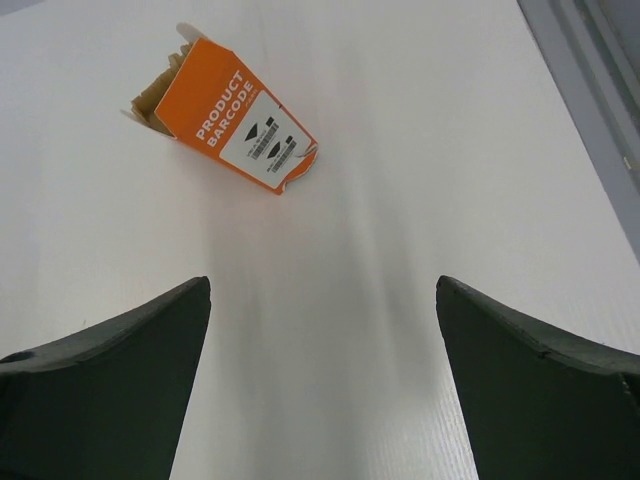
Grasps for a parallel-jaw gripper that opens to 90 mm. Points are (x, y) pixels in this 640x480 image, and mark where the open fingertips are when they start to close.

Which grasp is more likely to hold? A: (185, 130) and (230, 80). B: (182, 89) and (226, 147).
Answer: B

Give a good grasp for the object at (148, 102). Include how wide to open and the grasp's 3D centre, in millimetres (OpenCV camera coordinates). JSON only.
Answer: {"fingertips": [[162, 160], [252, 51]], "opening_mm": 75, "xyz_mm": [-61, -72, 205]}

